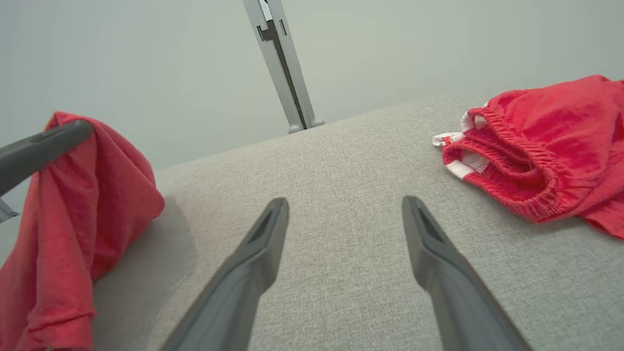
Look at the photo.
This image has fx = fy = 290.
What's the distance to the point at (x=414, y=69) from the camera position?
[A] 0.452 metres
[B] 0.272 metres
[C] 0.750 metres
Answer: [C]
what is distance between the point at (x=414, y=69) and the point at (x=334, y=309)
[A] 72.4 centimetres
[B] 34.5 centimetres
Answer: [A]
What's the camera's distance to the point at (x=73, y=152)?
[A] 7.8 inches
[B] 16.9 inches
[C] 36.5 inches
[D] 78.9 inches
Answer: [A]
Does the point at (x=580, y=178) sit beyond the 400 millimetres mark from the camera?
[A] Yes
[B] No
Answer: [B]
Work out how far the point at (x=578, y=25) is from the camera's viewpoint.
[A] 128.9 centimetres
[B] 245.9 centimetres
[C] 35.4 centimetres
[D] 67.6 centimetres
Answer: [D]
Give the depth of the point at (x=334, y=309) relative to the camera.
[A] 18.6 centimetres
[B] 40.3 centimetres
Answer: [A]
